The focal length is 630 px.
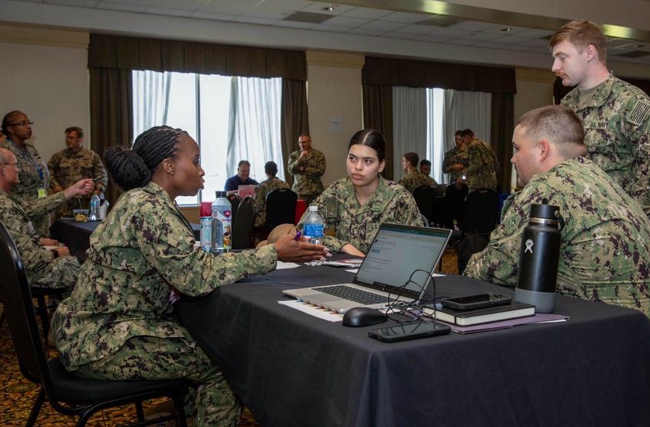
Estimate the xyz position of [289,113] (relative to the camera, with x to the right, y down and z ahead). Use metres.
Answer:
(-0.56, -1.58, 9.98)

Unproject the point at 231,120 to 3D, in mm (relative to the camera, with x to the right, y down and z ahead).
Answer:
(-1443, -1434, 9832)

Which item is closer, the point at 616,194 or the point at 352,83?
the point at 616,194

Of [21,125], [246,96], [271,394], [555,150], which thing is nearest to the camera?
[271,394]

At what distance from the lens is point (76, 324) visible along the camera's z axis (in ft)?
6.15

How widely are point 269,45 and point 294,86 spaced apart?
0.76 m

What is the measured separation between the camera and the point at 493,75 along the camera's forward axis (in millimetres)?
11567

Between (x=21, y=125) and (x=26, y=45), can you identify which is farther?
(x=26, y=45)

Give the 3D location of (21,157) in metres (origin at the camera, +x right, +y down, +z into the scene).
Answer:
(-2.70, -0.50, 5.73)

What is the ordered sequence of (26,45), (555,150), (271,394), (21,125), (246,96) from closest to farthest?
(271,394) < (555,150) < (21,125) < (26,45) < (246,96)

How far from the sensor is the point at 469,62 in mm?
11079

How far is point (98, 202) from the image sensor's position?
549 cm

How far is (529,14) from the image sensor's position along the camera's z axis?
291 inches

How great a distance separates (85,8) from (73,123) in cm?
151

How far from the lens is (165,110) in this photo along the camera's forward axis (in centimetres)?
939

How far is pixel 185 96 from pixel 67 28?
186 cm

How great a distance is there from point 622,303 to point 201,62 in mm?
8492

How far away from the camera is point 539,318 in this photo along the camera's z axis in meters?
1.34

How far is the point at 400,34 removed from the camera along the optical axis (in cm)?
995

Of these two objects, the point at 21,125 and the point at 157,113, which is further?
the point at 157,113

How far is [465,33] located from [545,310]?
9180 mm

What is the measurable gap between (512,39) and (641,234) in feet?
30.5

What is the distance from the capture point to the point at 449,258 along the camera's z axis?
8053 millimetres
